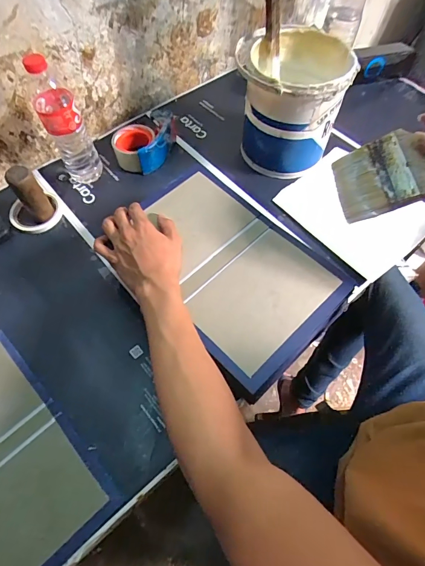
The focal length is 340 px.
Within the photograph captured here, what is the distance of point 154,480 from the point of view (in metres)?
0.437

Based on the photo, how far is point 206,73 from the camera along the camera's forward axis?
2.807 feet

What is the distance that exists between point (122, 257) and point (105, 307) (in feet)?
0.492

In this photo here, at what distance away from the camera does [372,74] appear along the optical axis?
0.878m

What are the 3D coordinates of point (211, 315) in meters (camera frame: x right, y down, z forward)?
(-0.001, 0.043, 0.446)

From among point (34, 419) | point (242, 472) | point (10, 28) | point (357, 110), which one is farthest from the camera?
point (357, 110)

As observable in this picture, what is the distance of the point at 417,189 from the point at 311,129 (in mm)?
289

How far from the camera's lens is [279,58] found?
0.653 m

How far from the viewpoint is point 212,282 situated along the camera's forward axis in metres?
0.464

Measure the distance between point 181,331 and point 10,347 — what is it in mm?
327

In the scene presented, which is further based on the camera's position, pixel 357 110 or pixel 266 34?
pixel 357 110

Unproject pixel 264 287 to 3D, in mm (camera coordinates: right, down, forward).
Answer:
(69, 6, 463)

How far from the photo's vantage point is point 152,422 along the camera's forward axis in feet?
1.563

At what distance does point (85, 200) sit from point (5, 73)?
9.24 inches

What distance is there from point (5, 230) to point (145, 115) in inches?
15.75

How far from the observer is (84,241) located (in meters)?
0.625

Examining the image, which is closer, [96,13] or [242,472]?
[242,472]

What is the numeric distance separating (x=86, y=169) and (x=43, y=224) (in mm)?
143

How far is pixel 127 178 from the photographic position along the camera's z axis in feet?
2.291

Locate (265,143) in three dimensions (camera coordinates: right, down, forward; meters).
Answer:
(0.102, -0.270, 0.664)

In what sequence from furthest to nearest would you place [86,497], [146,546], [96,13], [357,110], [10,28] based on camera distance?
[146,546] > [357,110] > [96,13] > [10,28] > [86,497]

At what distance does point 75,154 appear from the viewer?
0.641 metres

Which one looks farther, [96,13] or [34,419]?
[96,13]
